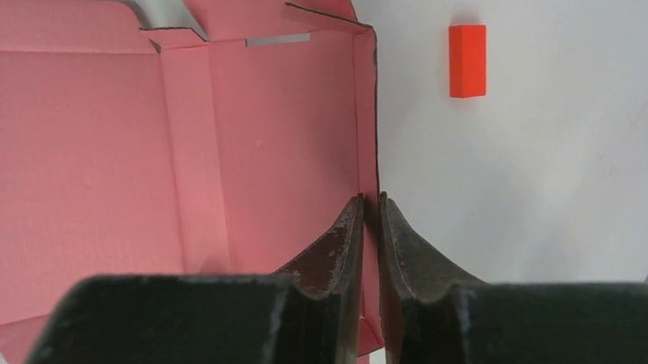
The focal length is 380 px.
Question: I'd like the real length of the red block seen at x=467, y=60, please. (Unit: mm)
Answer: approximately 51 mm

Question: how wide the red block seen at x=467, y=60 is (mm)?
Answer: approximately 27 mm

Question: The flat panels seen at x=105, y=124 from the red block seen at x=467, y=60, distance (mm)?
Answer: approximately 219 mm

